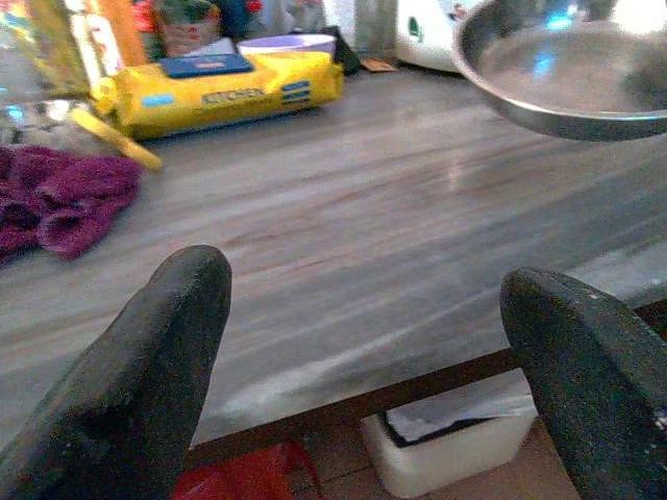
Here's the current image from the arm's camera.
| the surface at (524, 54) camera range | 28 cm. |
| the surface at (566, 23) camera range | 28 cm. |
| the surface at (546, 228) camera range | 24 cm. |
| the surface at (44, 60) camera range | 56 cm. |
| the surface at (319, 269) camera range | 22 cm. |
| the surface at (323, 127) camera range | 42 cm. |
